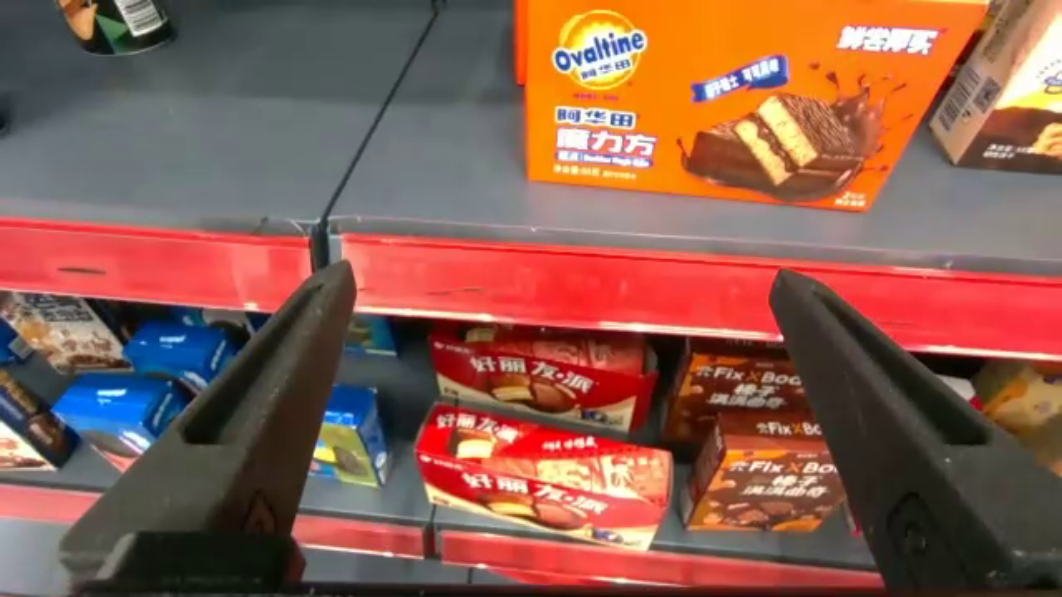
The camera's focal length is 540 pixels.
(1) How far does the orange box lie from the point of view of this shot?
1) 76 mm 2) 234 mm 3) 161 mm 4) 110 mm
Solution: 2
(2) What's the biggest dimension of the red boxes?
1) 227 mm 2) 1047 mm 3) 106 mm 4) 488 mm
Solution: 1
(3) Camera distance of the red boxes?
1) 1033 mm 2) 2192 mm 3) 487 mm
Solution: 3
